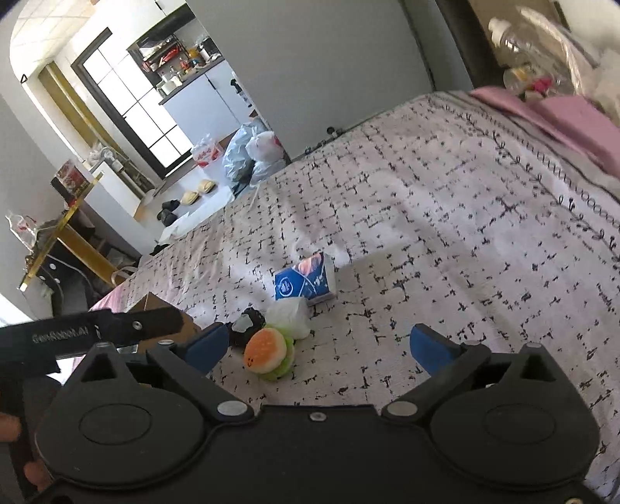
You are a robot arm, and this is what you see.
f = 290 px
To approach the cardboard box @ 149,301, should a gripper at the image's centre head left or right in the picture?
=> left
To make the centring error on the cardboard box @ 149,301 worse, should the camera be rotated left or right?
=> right
